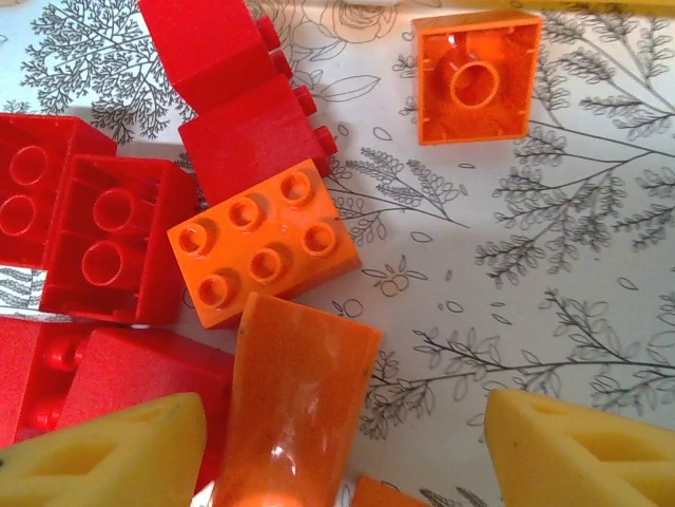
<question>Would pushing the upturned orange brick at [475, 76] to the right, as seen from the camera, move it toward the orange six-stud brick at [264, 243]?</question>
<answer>no</answer>
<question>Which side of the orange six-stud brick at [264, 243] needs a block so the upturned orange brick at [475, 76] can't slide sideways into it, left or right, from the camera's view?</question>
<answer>right</answer>
